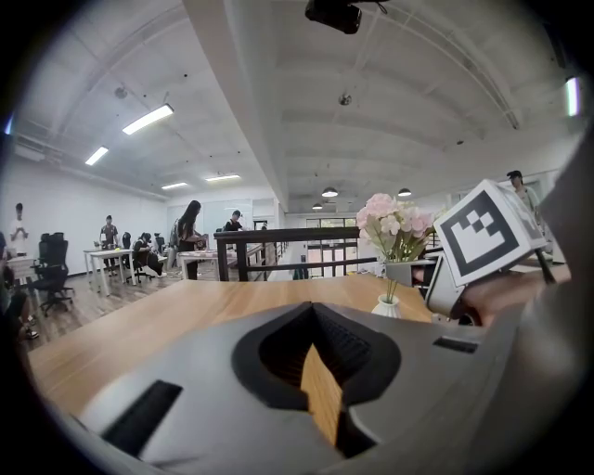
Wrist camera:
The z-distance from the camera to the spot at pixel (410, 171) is 4.46 meters.
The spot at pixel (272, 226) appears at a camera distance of 4.73 meters.
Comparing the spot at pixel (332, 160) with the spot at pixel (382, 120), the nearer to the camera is the spot at pixel (382, 120).
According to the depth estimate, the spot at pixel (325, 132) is 2.90 meters from the camera.
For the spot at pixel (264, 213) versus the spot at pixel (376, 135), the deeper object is the spot at pixel (264, 213).
